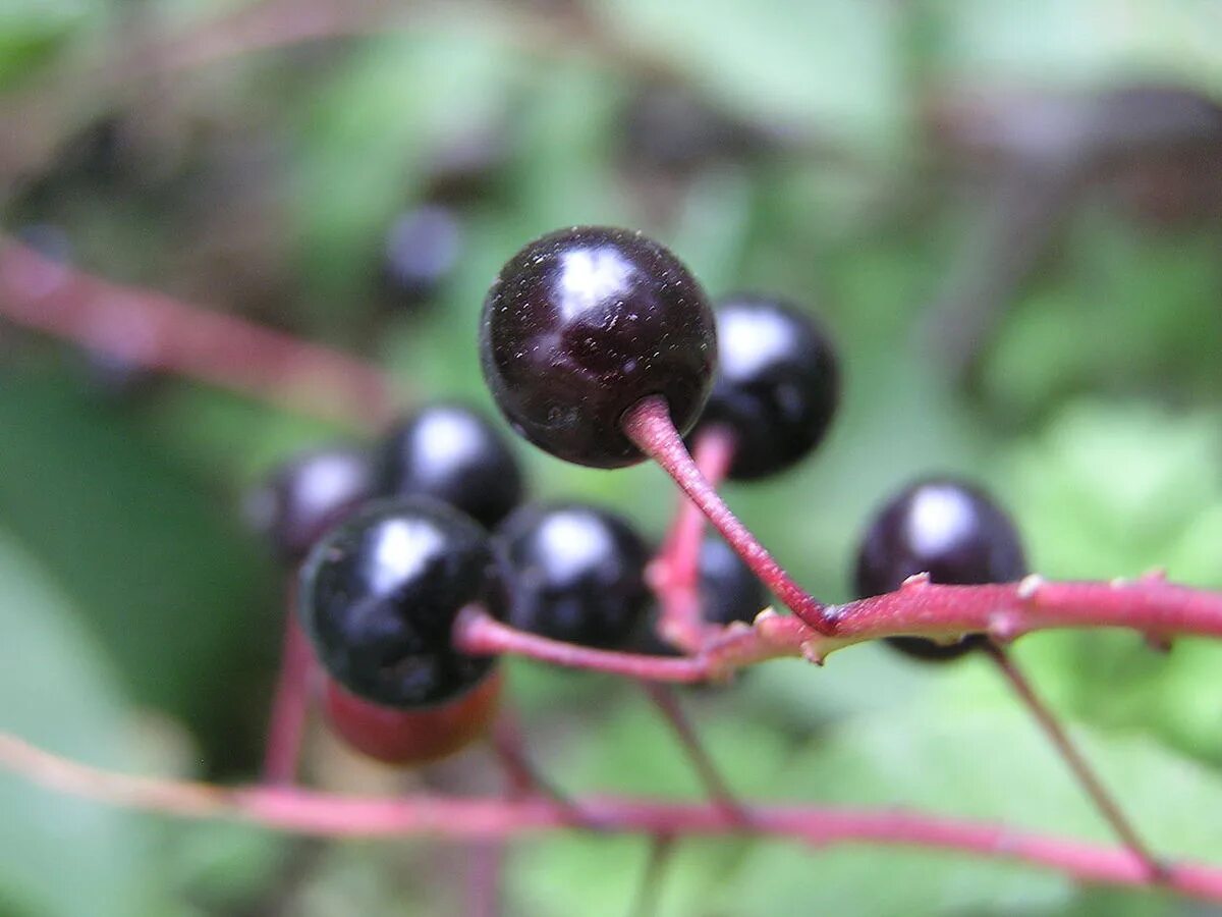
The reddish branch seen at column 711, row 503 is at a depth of 5.8 centimeters.
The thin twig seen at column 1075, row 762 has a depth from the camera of 7.4 centimeters.
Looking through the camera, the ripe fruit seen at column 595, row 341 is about 6.0 centimeters away.
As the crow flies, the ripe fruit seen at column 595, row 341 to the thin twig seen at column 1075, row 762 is 3.0 centimeters.
